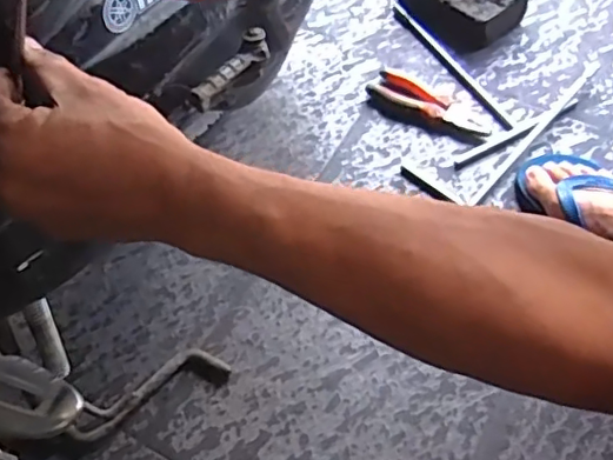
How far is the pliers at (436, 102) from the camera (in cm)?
87.6
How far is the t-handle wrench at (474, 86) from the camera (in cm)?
91.8
